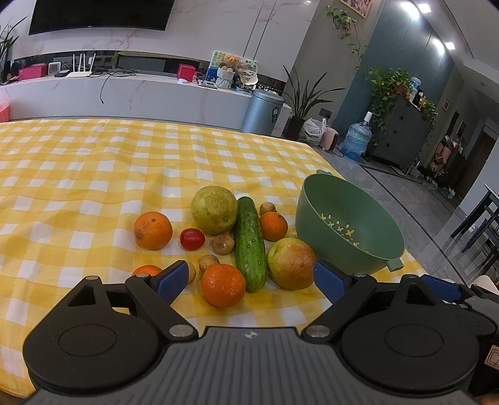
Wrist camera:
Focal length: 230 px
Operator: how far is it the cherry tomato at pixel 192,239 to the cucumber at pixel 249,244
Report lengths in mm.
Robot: 69
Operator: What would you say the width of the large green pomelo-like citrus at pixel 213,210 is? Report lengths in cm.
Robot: 5.8
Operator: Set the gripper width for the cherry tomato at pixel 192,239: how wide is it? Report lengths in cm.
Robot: 3.2
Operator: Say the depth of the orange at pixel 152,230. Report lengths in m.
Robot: 0.247
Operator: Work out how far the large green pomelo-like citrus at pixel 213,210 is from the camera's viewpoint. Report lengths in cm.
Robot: 27.9
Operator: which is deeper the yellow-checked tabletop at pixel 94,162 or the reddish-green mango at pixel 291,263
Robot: yellow-checked tabletop
